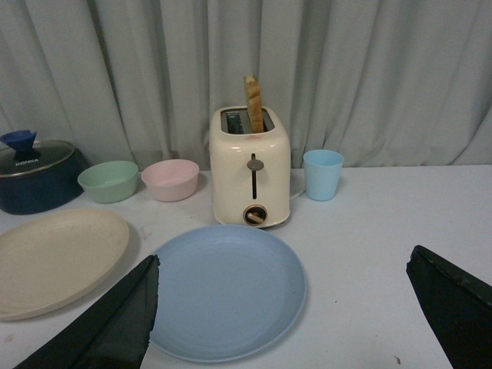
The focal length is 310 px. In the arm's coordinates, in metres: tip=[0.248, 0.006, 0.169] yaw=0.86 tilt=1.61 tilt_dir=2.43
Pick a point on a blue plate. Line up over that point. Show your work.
Blue plate: at (224, 288)
Where the gripper would land: below the image
Gap right in the image ≈ -0.046 m
Gap up in the image ≈ 0.225 m
Image right, in the arm's axes = (cos(yaw), sin(yaw)) = (cos(0.86), sin(0.86)) = (0.652, 0.758)
Image up, in the arm's axes = (-sin(yaw), cos(yaw)) = (-0.758, 0.652)
Move = gap right × image right + gap up × image up = -0.046 × (0.652, 0.758) + 0.225 × (-0.758, 0.652) = (-0.201, 0.112) m
Target = tip + move = (0.248, 0.006) + (-0.201, 0.112) = (0.047, 0.118) m
Length of the move = √((-0.201)² + 0.112²) = 0.230 m
Lined up already (within 0.02 m)? 0.230 ≥ 0.02, so no
